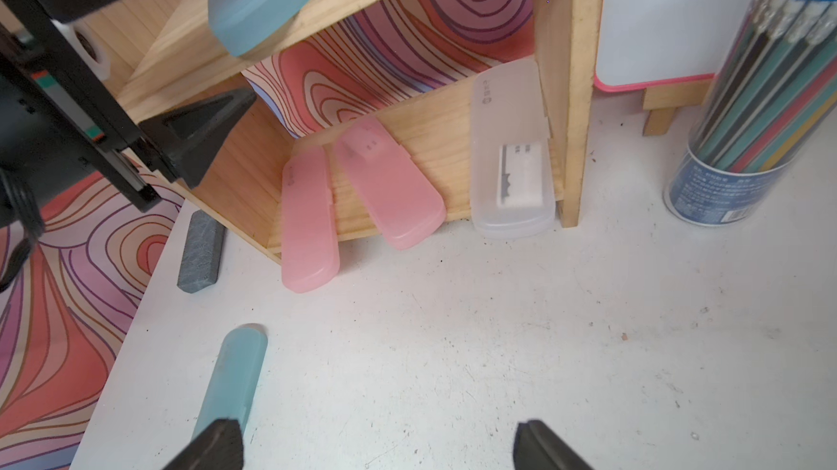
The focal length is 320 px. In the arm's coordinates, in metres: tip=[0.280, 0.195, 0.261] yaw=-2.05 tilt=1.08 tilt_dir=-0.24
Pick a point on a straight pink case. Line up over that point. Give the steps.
Straight pink case: at (309, 218)
Spot straight below the gripper: (498, 466)
Offset right in the image ≈ -0.182 m
Offset up in the image ≈ 0.258 m
Image right, in the arm's axes = (cos(yaw), sin(yaw)) = (cos(-2.05), sin(-2.05)) = (-0.461, -0.887)
Image up, in the arm's axes = (-sin(yaw), cos(yaw)) = (0.887, -0.461)
Move = offset right × image right + offset up × image up = -0.182 × (-0.461, -0.887) + 0.258 × (0.887, -0.461) = (0.313, 0.042) m
New position = tip + move = (0.280, 0.195) + (0.313, 0.042) = (0.593, 0.237) m
Length of the move = √(0.313² + 0.042²) = 0.316 m
Lined up already (within 0.02 m)? 0.316 ≥ 0.02, so no
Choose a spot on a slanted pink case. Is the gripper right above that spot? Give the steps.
Slanted pink case: at (387, 182)
Spot straight below the gripper: (498, 466)
Offset right in the image ≈ -0.070 m
Offset up in the image ≈ 0.271 m
Image right, in the arm's axes = (cos(yaw), sin(yaw)) = (cos(-2.05), sin(-2.05)) = (-0.461, -0.887)
Image up, in the arm's axes = (-sin(yaw), cos(yaw)) = (0.887, -0.461)
Move = offset right × image right + offset up × image up = -0.070 × (-0.461, -0.887) + 0.271 × (0.887, -0.461) = (0.273, -0.063) m
New position = tip + move = (0.280, 0.195) + (0.273, -0.063) = (0.553, 0.132) m
Length of the move = √(0.273² + (-0.063)²) = 0.280 m
Lined up (within 0.02 m)? 0.280 ≥ 0.02, so no
